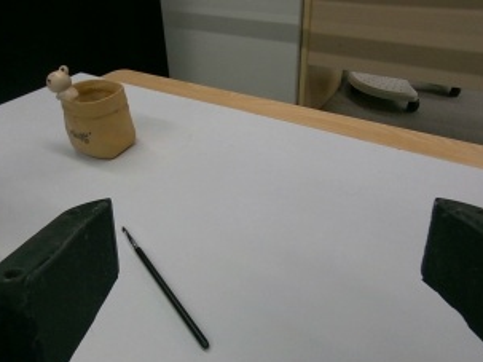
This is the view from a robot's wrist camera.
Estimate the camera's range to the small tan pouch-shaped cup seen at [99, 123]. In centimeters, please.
40.2 centimeters

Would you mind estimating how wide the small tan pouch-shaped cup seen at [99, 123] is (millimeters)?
78 millimeters

